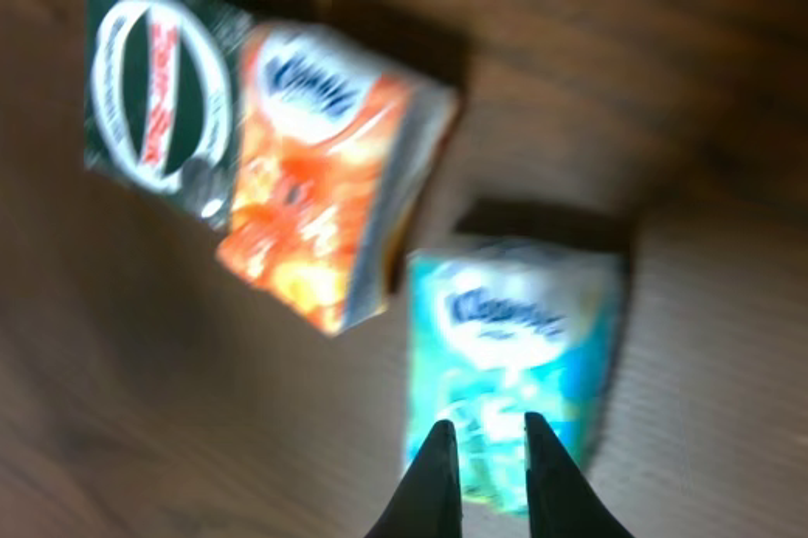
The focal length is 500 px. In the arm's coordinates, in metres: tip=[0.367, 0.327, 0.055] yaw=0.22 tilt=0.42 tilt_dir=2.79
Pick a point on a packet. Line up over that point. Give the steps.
Packet: pixel (517, 300)
Going straight down, the gripper lands at: (521, 394)
Gap right in the picture: about -0.001 m
Gap up in the picture: about 0.023 m
Picture right, in the arm's axes = (cos(yaw), sin(yaw)) = (cos(0.22), sin(0.22)) = (0.976, 0.218)
Picture up, in the arm's axes = (-sin(yaw), cos(yaw)) = (-0.218, 0.976)
Move = gap right * picture right + gap up * picture up = -0.001 * (0.976, 0.218) + 0.023 * (-0.218, 0.976) = (-0.006, 0.022) m
New position = tip + move = (0.367, 0.327) + (-0.006, 0.022) = (0.361, 0.349) m
Length of the move = sqrt((-0.006)^2 + 0.022^2) = 0.023 m
Lined up before the move (within 0.02 m)? 0.023 >= 0.02, so no
